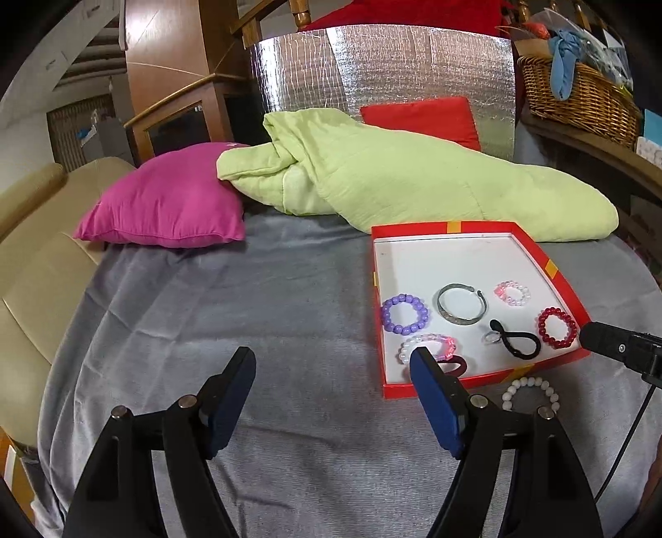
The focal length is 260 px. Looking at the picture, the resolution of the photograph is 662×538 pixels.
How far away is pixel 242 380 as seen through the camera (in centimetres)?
9.4

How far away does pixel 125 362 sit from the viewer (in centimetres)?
28.0

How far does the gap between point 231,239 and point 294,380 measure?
0.283 metres

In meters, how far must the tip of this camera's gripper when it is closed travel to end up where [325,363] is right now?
0.127

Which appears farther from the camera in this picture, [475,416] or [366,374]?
[366,374]

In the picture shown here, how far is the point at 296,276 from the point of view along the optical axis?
1.232ft

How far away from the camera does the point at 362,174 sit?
35.4 cm

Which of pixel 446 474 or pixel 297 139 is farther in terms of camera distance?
pixel 297 139

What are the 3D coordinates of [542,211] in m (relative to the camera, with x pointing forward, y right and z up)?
(0.320, 0.376, 0.129)

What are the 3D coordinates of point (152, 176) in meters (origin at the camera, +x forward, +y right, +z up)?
(0.392, -0.365, 0.221)

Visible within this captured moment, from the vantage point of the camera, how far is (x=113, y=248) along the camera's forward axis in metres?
0.420

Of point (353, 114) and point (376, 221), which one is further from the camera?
point (353, 114)

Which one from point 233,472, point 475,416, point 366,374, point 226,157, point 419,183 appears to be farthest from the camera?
point 226,157

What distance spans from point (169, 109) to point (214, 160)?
1.614 feet

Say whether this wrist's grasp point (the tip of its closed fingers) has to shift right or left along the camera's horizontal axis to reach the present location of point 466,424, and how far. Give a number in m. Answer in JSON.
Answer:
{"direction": "right", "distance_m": 0.044}

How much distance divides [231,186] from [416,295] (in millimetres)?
377

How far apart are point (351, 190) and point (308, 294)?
0.549ft

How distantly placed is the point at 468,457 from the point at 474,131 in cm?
97.7

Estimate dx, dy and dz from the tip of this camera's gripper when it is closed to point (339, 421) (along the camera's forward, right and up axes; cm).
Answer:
(6.8, 0.8, -8.5)

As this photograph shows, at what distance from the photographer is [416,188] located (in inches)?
14.02

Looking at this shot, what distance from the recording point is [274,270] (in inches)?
15.71

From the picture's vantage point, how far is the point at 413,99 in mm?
699

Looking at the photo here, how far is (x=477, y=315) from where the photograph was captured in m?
0.254

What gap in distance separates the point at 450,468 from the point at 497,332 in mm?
149

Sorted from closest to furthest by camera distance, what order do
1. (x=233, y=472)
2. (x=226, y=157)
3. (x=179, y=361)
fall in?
(x=233, y=472) < (x=179, y=361) < (x=226, y=157)

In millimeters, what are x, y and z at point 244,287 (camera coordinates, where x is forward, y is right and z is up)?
(375, -132, -5)

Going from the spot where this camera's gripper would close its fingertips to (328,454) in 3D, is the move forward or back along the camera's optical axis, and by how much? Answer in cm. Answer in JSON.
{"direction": "forward", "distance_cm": 4.3}
